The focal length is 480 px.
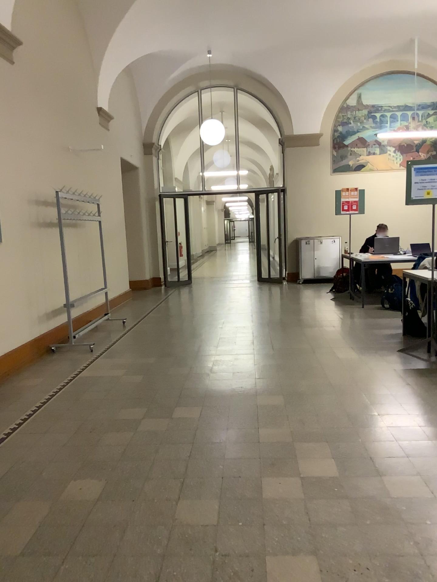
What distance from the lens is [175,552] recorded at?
193cm

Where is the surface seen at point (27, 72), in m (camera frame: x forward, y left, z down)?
(4.98, 1.96, -2.18)

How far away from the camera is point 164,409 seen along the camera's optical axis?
136 inches

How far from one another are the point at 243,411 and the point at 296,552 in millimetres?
1481

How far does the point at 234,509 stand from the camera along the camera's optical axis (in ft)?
7.21

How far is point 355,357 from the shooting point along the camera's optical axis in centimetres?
453

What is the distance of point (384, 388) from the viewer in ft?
12.1

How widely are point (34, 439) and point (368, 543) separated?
209 centimetres

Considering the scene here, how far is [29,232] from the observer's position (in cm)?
496

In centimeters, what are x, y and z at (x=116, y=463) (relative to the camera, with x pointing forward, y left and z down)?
(268, 56, 99)

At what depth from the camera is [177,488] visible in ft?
7.86

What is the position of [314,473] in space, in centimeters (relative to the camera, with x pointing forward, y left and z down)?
(249, -50, 97)

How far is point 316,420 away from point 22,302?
125 inches

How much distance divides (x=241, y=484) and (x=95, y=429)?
3.85 feet

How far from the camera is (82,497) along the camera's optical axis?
2348 millimetres

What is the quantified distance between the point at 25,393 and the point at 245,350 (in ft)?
6.93

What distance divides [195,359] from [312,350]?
1.16m

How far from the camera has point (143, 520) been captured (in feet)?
7.04
